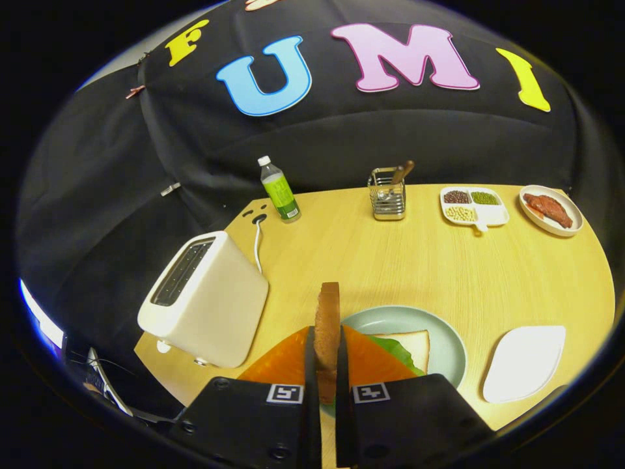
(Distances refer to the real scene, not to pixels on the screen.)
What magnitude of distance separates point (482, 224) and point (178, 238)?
3.587ft

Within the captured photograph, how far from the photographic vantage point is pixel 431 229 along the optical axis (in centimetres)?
38.6

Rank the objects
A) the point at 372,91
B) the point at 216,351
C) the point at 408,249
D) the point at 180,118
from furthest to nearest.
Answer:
the point at 180,118
the point at 372,91
the point at 408,249
the point at 216,351

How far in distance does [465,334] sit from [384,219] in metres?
0.324

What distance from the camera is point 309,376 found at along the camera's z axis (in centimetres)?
7.5

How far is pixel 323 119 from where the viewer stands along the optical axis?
0.542 m

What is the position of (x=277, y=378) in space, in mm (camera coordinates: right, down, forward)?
(-18, 73, 74)

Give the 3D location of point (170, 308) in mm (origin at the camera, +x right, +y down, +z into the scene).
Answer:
(-163, 92, 188)

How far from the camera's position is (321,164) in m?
0.656

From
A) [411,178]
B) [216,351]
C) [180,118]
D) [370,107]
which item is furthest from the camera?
[180,118]

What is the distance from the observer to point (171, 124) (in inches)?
27.28

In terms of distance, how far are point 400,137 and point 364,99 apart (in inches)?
6.26

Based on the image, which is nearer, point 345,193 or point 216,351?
point 216,351

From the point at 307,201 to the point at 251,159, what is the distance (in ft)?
0.977

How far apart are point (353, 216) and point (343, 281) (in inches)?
8.86

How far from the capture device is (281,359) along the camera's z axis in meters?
0.091

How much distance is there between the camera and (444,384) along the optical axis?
0.164 feet

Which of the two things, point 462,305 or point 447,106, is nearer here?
point 462,305

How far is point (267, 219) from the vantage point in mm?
653

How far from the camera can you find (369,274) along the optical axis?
0.345 m

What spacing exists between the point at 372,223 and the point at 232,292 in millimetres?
336

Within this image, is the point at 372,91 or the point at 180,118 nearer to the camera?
the point at 372,91

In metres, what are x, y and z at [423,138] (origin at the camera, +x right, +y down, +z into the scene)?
(0.302, -0.314, 0.481)
